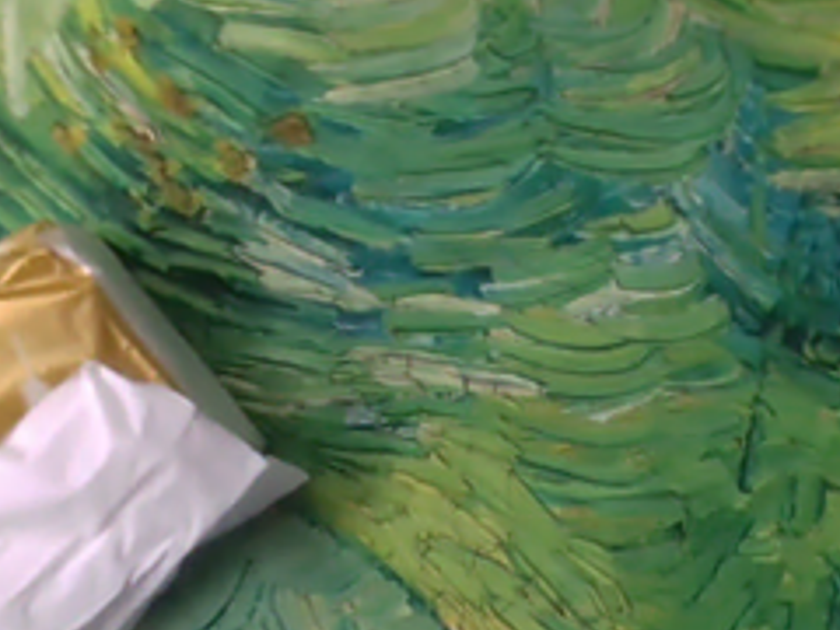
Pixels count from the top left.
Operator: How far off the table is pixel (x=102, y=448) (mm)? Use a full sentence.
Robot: Relative to the table, the height of pixel (x=102, y=448) is 61 millimeters.
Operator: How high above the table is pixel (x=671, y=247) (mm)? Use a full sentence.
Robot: Measured up from the table, pixel (x=671, y=247) is at 0 millimeters.
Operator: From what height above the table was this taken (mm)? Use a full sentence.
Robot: The lens's height over the table is 503 millimeters.
